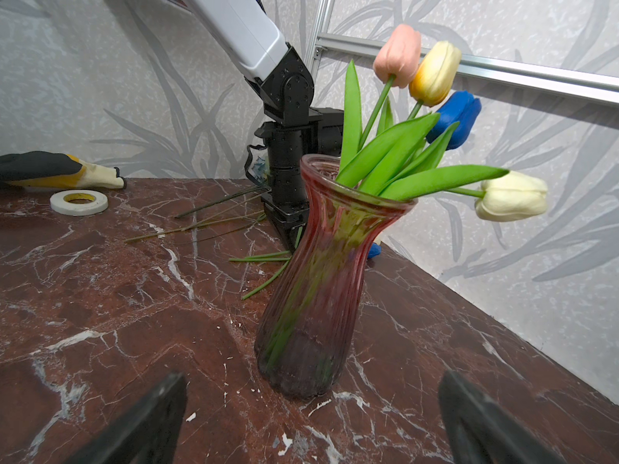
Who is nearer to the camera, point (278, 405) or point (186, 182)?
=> point (278, 405)
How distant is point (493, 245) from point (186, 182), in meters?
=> 0.702
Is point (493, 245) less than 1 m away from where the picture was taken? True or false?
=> True.
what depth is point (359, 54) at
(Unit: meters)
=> 0.687
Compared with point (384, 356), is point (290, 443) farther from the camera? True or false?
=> False.
